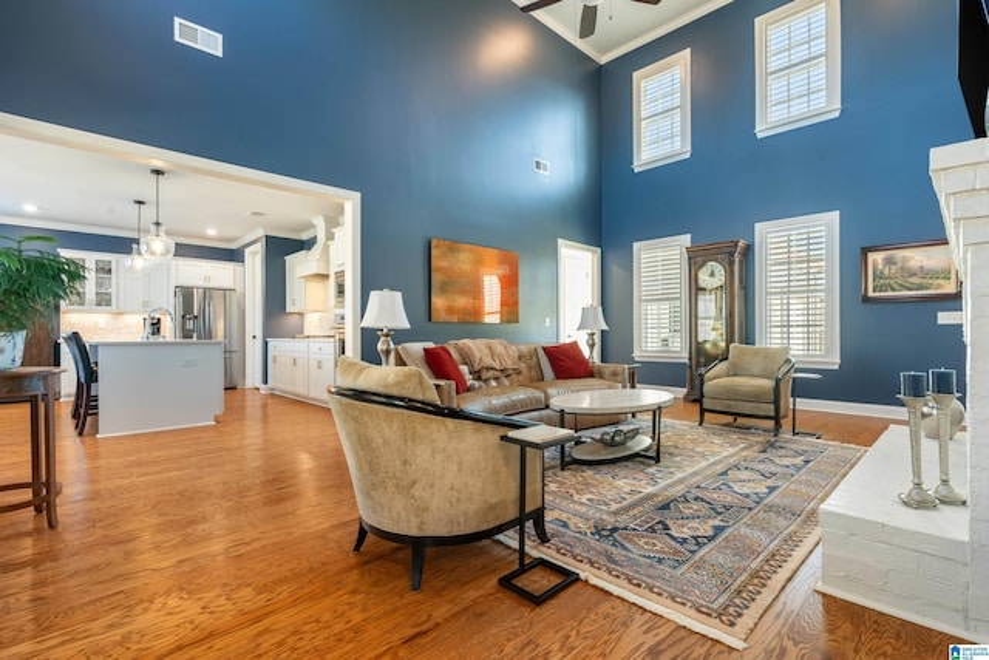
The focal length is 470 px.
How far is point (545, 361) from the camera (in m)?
5.027
